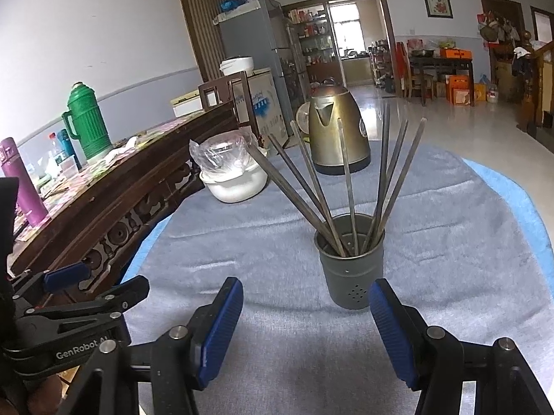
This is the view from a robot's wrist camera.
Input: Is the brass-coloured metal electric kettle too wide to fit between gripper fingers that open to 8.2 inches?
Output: No
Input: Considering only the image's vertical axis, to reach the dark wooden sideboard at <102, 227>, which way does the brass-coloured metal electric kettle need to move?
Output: Down
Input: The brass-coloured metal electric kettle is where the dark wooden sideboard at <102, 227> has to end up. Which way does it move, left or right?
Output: Right
